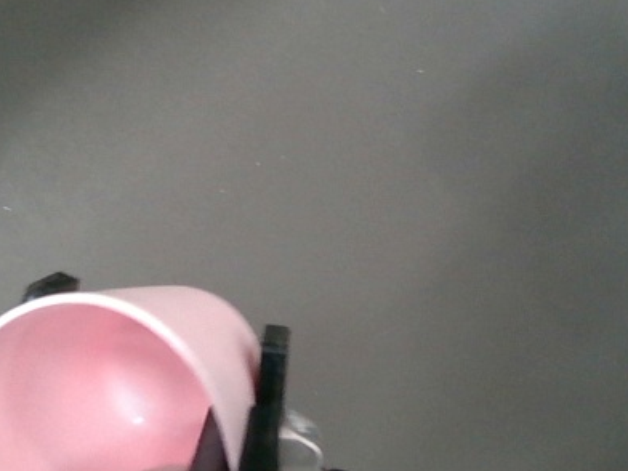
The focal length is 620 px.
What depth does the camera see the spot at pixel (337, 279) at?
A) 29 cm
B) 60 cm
B
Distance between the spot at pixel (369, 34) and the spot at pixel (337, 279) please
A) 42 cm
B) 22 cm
B
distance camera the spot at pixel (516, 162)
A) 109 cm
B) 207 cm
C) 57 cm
C
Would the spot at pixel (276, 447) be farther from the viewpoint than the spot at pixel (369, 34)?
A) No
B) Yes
A
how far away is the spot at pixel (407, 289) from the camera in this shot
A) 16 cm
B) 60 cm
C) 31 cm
B
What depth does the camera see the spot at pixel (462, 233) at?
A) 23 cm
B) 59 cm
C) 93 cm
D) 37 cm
B
